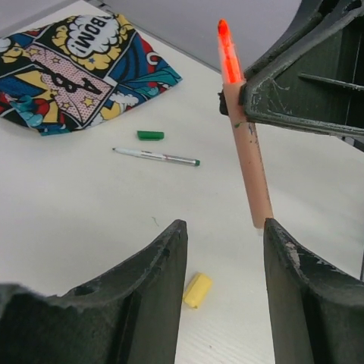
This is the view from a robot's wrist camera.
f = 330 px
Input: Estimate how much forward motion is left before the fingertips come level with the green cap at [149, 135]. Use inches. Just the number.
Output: 12.0
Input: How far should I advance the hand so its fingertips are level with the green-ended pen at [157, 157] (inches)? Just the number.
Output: 10.6
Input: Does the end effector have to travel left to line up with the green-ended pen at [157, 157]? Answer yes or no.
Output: yes
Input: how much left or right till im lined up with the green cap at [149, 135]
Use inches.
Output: left by 4.7
